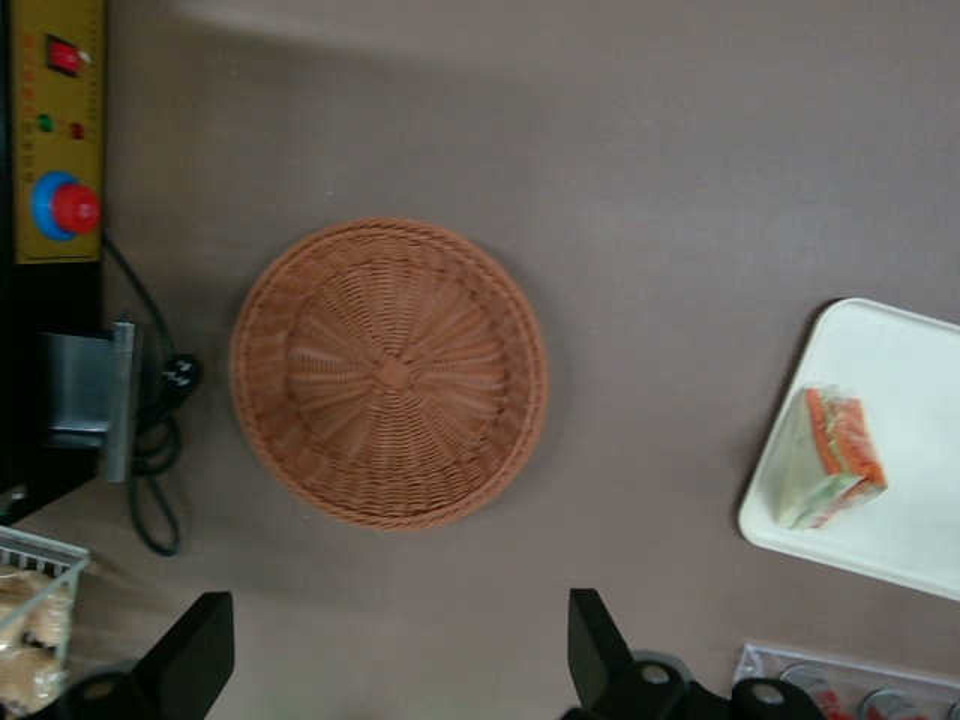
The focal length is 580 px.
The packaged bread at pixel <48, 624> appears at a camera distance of 610 millimeters.
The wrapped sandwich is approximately 88 millimeters in width.
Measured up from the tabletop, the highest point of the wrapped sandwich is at 106 millimeters.
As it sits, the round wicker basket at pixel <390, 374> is 58 millimeters tall.
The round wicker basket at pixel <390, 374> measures 287 millimeters across.
